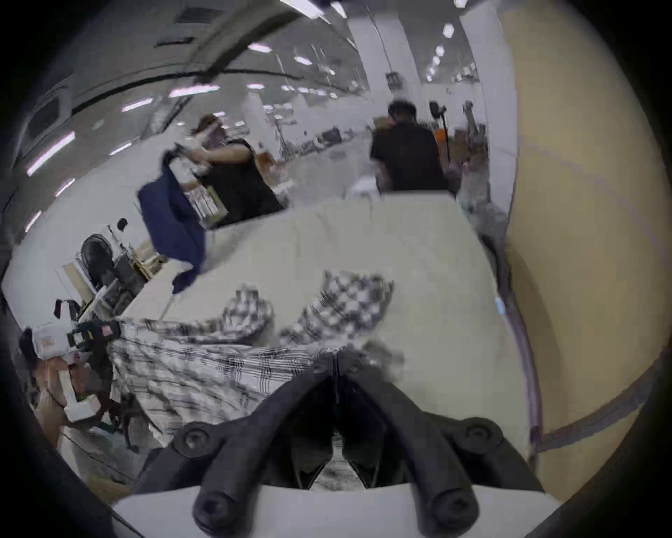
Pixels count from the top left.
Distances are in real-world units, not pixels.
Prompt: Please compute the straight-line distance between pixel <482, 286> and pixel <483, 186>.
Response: The real-world distance between pixel <482, 286> and pixel <483, 186> is approximately 95.3 in.

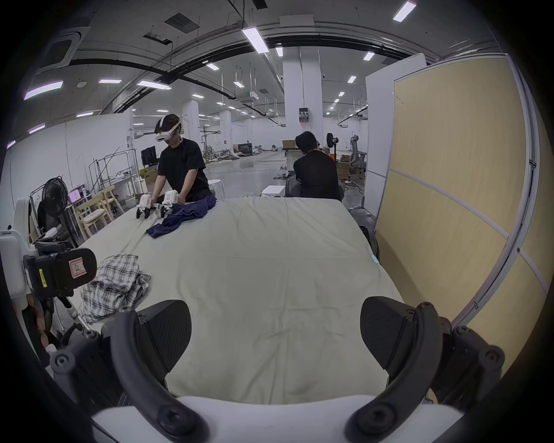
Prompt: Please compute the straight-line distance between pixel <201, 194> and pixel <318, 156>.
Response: The real-world distance between pixel <201, 194> and pixel <318, 156> is approximately 45.1 in.

